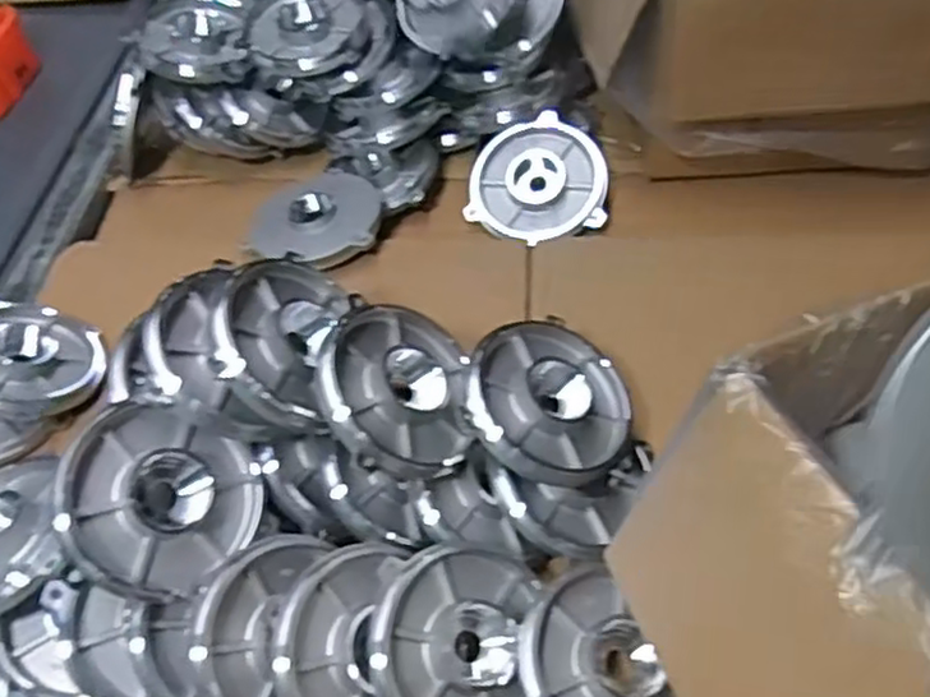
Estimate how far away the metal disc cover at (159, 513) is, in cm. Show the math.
Opposite edges: (53, 501), (265, 501)
Real span ≈ 11.6 cm
Span in pixels = 265 - 53 = 212 px
Focal length ≈ 880 px
Depth = focal length · real span / span in pixels = 880 · 11.6 / 212 = 48.2 cm
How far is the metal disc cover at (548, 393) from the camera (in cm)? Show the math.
Opposite edges: (465, 403), (631, 403)
Real span ≈ 10.6 cm
Span in pixels = 631 - 465 = 166 px
Depth = focal length · real span / span in pixels = 880 · 10.6 / 166 = 56.2 cm
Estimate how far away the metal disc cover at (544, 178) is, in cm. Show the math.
Opposite edges: (468, 179), (609, 179)
Real span ≈ 12.2 cm
Span in pixels = 609 - 468 = 141 px
Depth = focal length · real span / span in pixels = 880 · 12.2 / 141 = 76.1 cm
